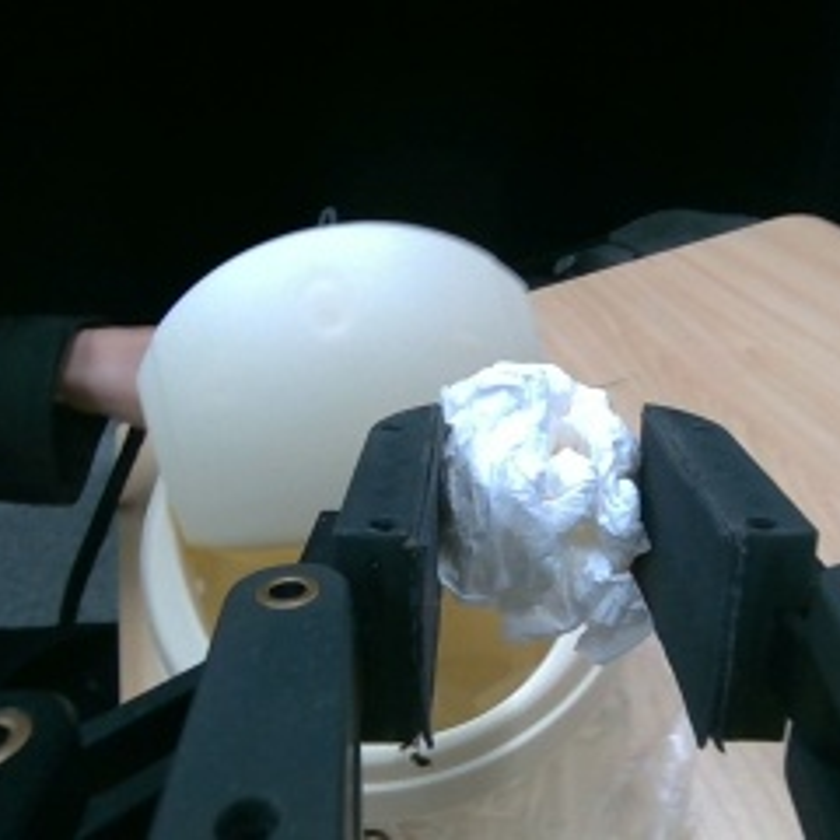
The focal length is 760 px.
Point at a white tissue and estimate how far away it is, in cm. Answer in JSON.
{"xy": [544, 533], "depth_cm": 9.3}
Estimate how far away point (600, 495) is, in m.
0.095
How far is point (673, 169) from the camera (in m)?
1.530
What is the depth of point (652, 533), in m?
0.095
